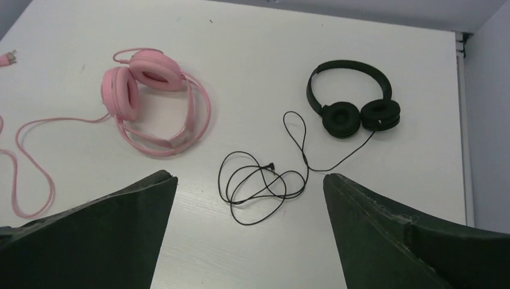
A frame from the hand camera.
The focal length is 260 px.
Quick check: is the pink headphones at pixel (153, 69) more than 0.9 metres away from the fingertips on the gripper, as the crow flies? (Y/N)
N
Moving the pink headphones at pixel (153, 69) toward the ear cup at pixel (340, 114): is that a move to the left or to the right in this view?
right
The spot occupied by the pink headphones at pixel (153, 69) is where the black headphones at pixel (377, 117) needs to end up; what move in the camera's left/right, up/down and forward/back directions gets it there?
0.412 metres to the left, 0.092 metres up, 0.026 metres forward
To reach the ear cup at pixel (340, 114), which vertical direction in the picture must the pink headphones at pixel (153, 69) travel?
down
